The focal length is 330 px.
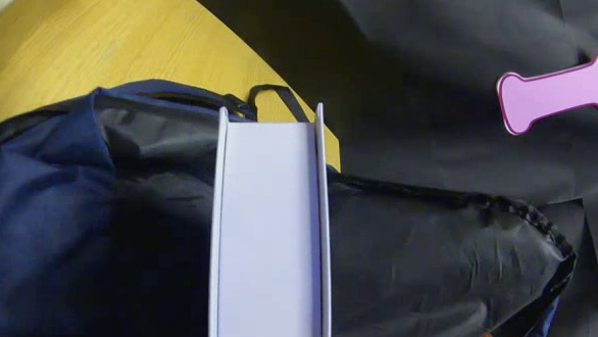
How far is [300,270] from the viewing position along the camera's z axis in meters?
0.104

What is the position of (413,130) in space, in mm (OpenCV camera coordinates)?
(225, -91, 606)

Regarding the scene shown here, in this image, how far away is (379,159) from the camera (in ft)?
2.254

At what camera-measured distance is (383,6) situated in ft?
1.289

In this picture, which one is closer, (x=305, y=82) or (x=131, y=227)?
(x=131, y=227)

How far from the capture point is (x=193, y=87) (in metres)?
0.322

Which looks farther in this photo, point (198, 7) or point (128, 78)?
point (198, 7)

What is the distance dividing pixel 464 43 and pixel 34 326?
593mm

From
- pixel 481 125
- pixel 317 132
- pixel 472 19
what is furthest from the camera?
pixel 481 125

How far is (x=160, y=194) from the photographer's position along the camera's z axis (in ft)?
0.709

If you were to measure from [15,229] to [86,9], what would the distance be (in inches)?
10.04

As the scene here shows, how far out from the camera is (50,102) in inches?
7.74

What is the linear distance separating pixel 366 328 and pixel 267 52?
1.542ft

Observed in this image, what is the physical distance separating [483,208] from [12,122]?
30.8 centimetres

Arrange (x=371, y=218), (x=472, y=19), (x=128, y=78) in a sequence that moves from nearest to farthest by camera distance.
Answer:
(x=371, y=218) < (x=128, y=78) < (x=472, y=19)

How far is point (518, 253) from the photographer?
0.165 meters

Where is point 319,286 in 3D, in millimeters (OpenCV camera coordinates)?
(8, 44, 101)

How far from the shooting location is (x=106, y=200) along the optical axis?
0.189m

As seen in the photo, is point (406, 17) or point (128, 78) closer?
point (128, 78)

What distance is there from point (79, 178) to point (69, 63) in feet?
0.437

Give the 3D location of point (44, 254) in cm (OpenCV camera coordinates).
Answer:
(-15.1, 5.2, 14.1)

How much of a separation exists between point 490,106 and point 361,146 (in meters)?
0.288

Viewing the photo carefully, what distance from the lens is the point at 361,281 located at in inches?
7.02
